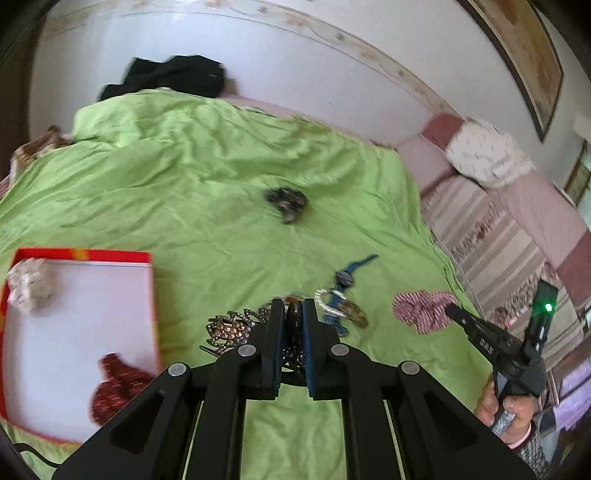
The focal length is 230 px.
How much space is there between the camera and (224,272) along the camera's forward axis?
0.35m

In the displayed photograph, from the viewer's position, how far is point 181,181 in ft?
1.55

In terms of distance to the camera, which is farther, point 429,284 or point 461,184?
point 461,184

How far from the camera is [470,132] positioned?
1.888 ft

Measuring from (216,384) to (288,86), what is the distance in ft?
2.90

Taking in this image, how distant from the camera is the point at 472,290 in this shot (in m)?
0.53

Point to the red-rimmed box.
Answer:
(85, 255)

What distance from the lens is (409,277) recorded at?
1.752 feet

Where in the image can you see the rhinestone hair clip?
(231, 329)

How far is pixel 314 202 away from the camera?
1.968 ft

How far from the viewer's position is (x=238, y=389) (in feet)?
0.20

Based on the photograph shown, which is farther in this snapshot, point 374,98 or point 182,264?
point 374,98

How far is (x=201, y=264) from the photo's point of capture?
1.132ft

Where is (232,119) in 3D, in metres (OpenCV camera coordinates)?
(-0.153, -0.320, 0.491)

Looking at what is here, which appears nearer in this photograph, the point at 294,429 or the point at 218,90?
the point at 294,429

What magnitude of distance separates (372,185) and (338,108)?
0.39 metres

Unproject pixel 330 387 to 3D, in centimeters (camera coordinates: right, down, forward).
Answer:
(1.2, 4.7, 6.6)

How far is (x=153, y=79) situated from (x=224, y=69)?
23.6 centimetres

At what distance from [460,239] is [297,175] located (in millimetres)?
564
